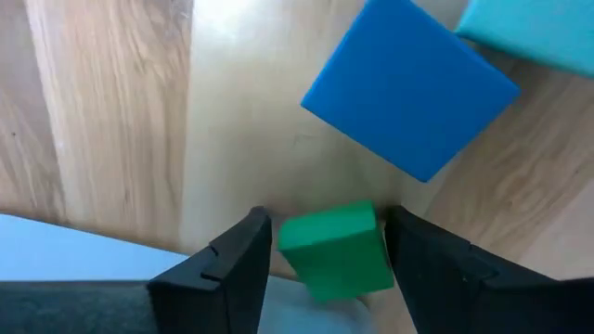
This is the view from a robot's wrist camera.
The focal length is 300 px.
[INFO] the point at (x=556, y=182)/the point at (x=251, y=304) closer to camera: the point at (x=251, y=304)
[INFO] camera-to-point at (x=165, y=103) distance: 0.092 m
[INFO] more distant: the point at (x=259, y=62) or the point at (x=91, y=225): the point at (x=91, y=225)
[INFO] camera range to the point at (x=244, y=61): 0.085 m
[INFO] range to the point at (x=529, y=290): 0.046 m
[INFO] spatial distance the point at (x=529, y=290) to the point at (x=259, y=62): 0.078 m
